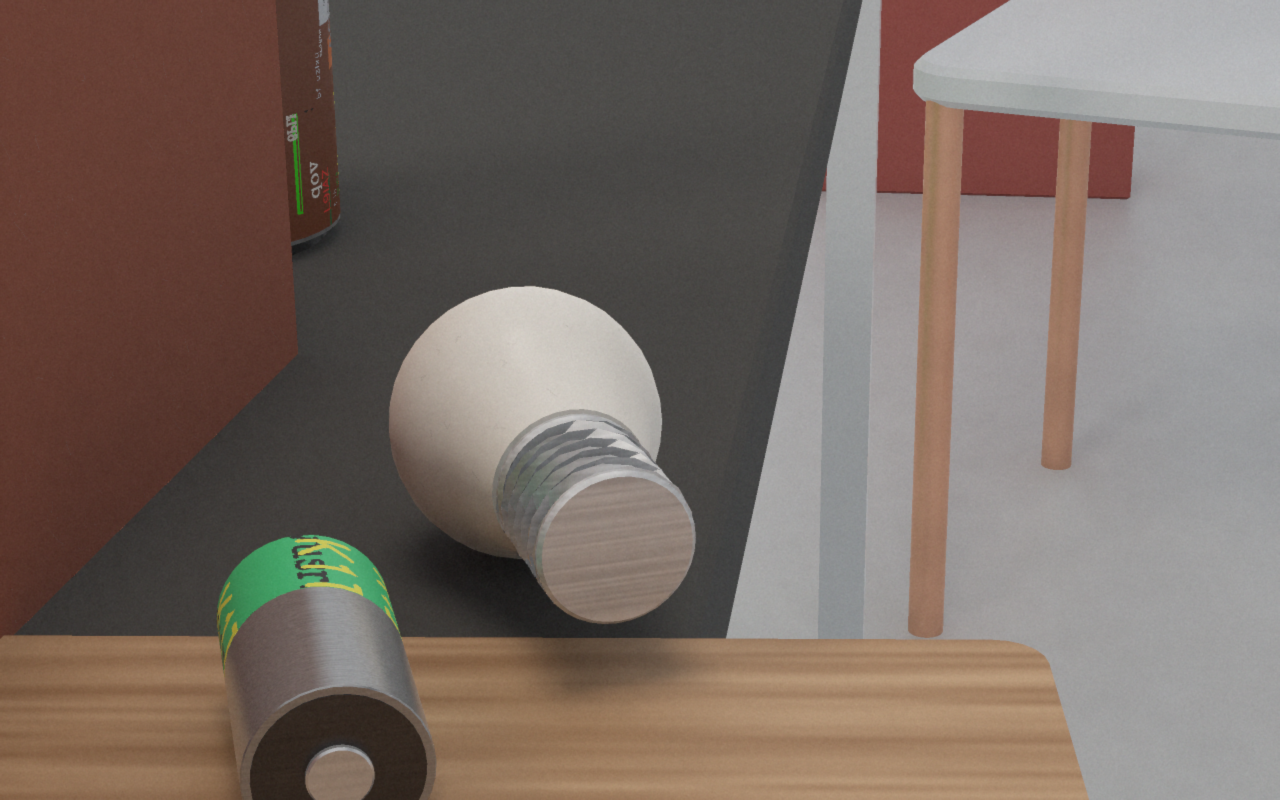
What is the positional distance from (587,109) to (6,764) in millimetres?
405

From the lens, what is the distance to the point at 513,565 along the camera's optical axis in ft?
1.335

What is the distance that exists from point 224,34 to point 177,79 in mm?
25

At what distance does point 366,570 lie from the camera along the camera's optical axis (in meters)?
0.350

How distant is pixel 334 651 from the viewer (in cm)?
31.7

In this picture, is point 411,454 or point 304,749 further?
point 411,454

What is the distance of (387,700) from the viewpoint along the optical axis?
0.310 metres

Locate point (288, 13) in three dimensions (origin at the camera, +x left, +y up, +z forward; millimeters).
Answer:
(82, 91, 553)

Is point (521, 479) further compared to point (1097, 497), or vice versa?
point (1097, 497)

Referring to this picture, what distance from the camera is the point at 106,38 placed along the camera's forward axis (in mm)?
404

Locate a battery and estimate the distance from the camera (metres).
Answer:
(320, 678), 0.309 metres

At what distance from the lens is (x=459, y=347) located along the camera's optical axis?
38.6 cm

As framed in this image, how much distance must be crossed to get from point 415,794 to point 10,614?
100 millimetres

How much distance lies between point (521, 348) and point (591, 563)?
0.046 m

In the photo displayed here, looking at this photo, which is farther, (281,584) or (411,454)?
(411,454)

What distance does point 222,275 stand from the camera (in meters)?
0.464

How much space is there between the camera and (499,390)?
0.378 m

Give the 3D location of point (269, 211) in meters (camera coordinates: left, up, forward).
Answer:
(0.076, 0.039, 0.487)
